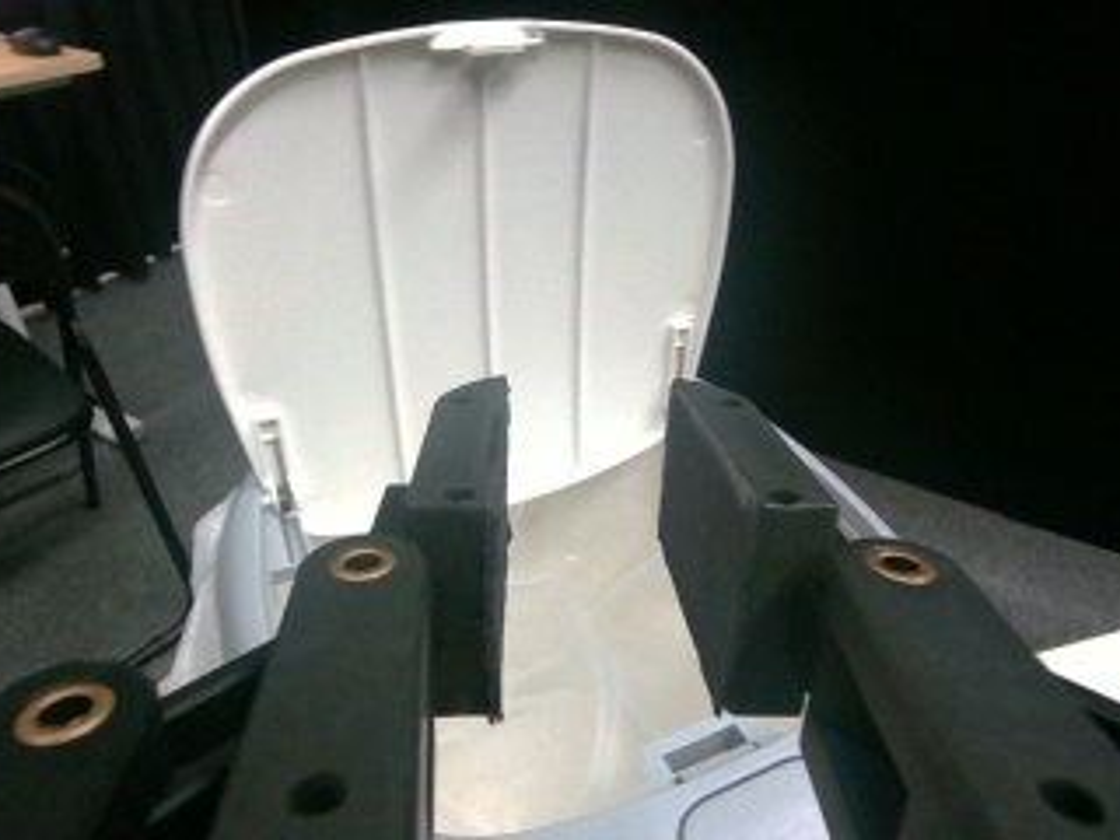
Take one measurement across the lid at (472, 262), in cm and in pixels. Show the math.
Real size ≈ 16.9 cm
Edges: (196, 315), (725, 214)
Size in pixels = √((725 − 196)² + (315 − 214)²) = 539 px
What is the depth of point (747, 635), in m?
0.082
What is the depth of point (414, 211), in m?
0.212
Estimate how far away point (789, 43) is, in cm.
111.6
